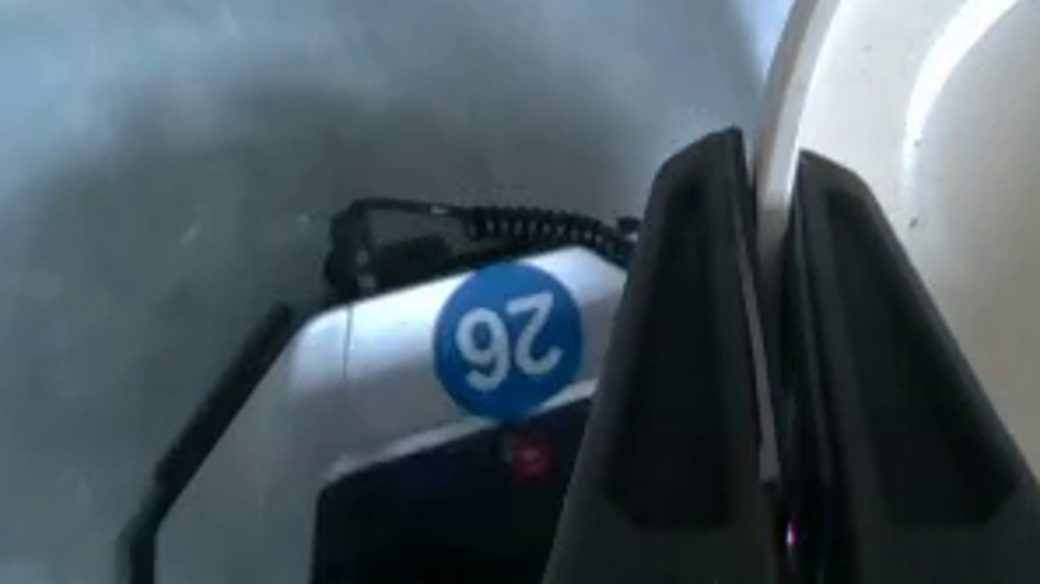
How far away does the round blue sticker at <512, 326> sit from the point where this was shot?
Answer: 71.0 centimeters.
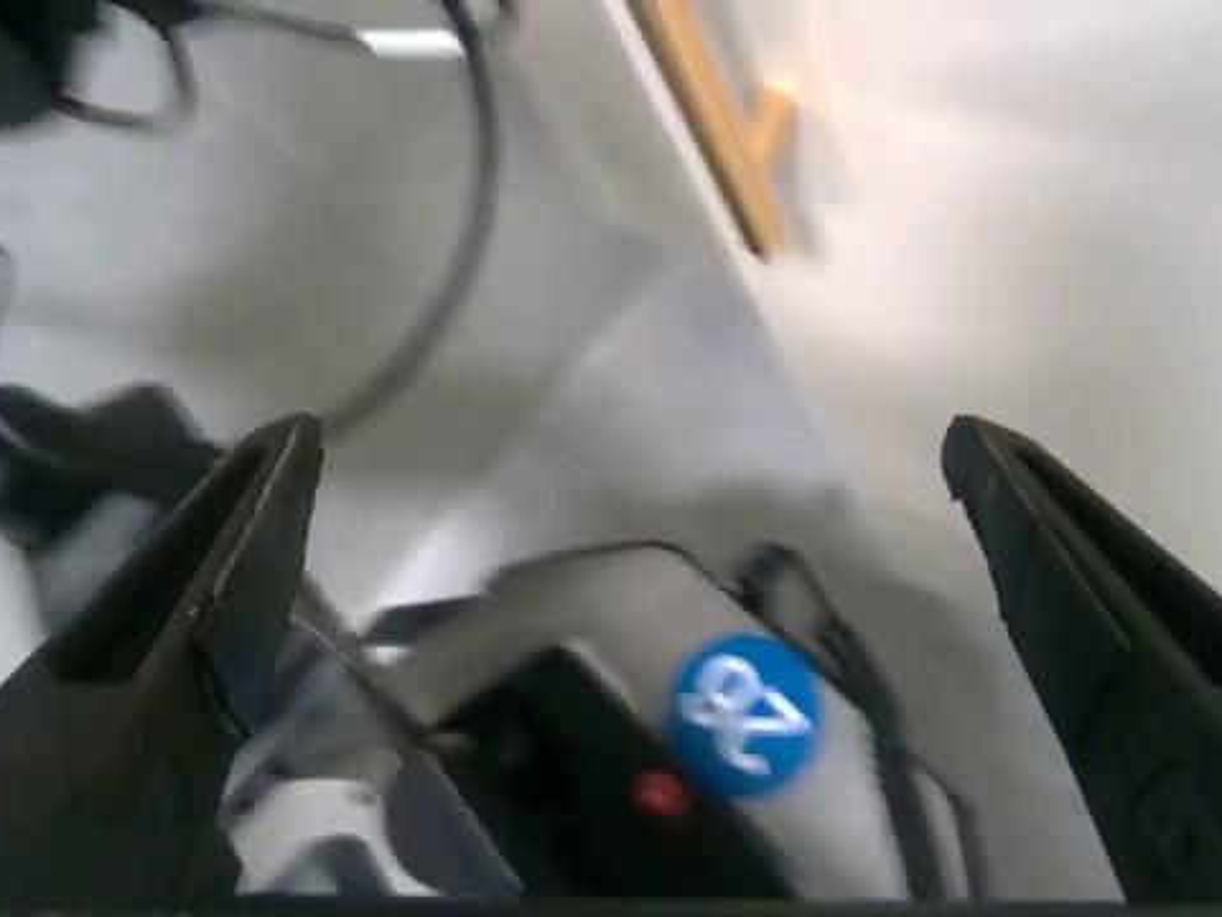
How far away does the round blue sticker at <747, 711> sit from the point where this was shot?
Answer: 51.0 centimeters.
